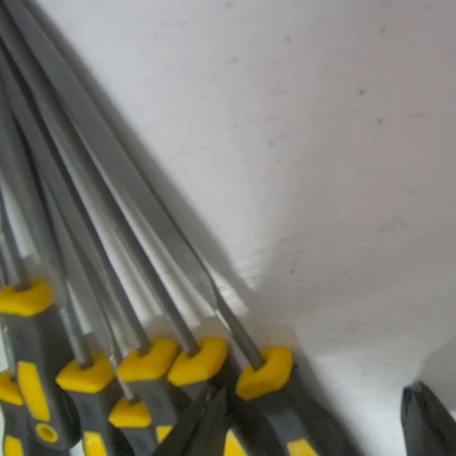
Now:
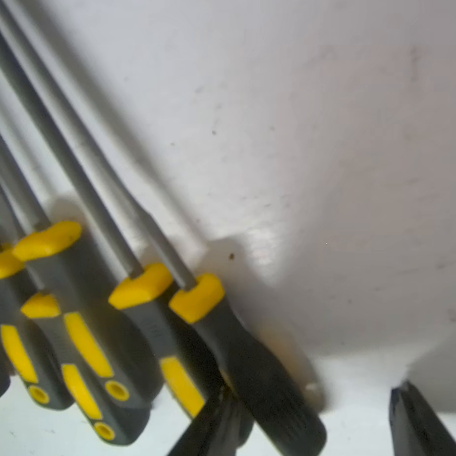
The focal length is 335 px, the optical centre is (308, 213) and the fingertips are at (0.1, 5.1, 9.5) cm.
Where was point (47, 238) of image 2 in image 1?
[152, 362]
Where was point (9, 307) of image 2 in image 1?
[95, 416]
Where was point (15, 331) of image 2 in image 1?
[99, 438]
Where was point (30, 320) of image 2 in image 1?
[116, 428]
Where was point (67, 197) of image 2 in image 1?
[165, 317]
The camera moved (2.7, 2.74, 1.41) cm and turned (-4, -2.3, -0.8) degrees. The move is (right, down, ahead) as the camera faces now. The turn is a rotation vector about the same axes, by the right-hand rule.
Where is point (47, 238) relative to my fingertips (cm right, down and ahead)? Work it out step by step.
Match in image 1: (152, 362)
Lens distortion: small
Without the rotation = (152, 362) rotated by (4, 2.3, 0.8) degrees = (170, 331)
Parallax in x = 170 - 47 = 123 px
Pixels from centre = 170 - 308 = -138 px
Depth = (focal length × move right - pixels from centre × move ahead) / parallax = (335 × 2.7 - (-138) × 1.41) / 123 = (904.5 - (-194.58)) / 123 = 1099.08 / 123 = 8.9 cm
Right of the camera = (x - centre x) × depth / focal length = (47 - 308) × 8.9 / 335 = -6.9 cm
Down from the camera = (y - centre y) × depth / focal length = (238 - 213) × 8.9 / 335 = 0.7 cm
Offset = (right, down, depth) - fingertips = (-6.9, 0.7, 8.9) - (0.1, 5.1, 9.5) = (-7.0, -4.4, -0.6) cm
Between the fingers? no
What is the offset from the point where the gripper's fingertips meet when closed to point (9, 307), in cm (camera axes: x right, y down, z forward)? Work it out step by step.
Match in image 1: (95, 416)
Lens distortion: small
Without the rotation = (95, 416) rotated by (4, 2.3, 0.8) degrees = (118, 378)
Parallax in x = 118 - 9 = 109 px
Pixels from centre = 118 - 308 = -190 px
Depth = (focal length × move right - pixels from centre × move ahead) / parallax = (335 × 2.7 - (-190) × 1.41) / 109 = (904.5 - (-267.9)) / 109 = 1172.4 / 109 = 10.8 cm
Right of the camera ≈ -9.7 cm
Down from the camera ≈ 2.8 cm
Offset = (right, down, depth) - fingertips = (-9.7, 2.8, 10.8) - (0.1, 5.1, 9.5) = (-9.8, -2.3, 1.3) cm
Between the fingers? no
